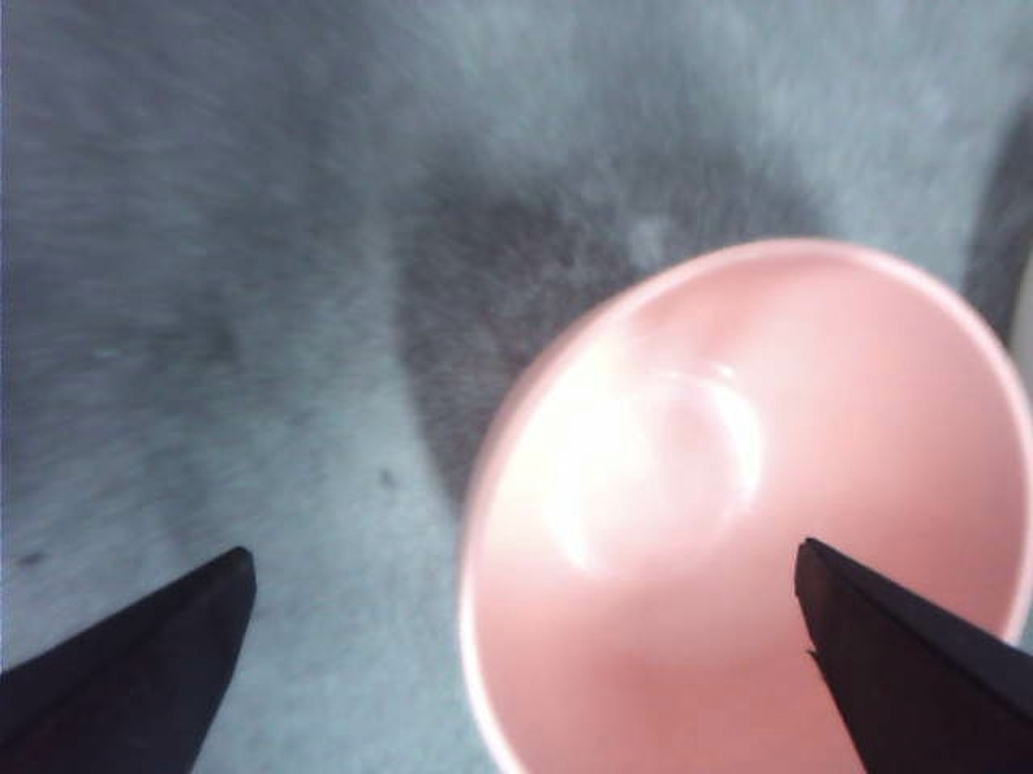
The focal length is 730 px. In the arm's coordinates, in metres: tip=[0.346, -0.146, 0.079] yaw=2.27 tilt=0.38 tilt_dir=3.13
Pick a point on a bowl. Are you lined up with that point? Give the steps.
Bowl: pixel (743, 516)
Where the gripper would land: (501, 525)
Gap right in the image ≈ 0.070 m
Gap up in the image ≈ -0.009 m
Image right, in the arm's axes = (cos(yaw), sin(yaw)) = (cos(2.27), sin(2.27)) = (-0.644, 0.765)
Image up, in the arm's axes = (-sin(yaw), cos(yaw)) = (-0.765, -0.644)
Move = gap right * image right + gap up * image up = 0.070 * (-0.644, 0.765) + (-0.009) * (-0.765, -0.644) = (-0.038, 0.059) m
Target = tip + move = (0.346, -0.146) + (-0.038, 0.059) = (0.308, -0.087) m
Length of the move = sqrt((-0.038)^2 + 0.059^2) = 0.070 m
Lined up (within 0.02 m)? 0.070 >= 0.02, so no
